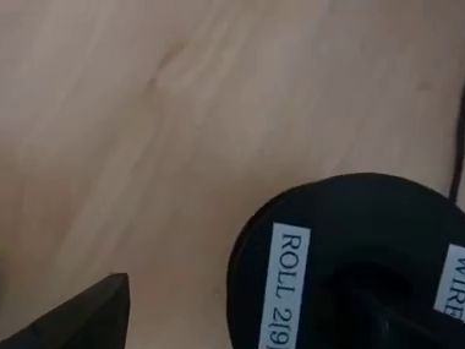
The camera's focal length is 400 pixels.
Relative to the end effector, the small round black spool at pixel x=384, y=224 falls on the right.
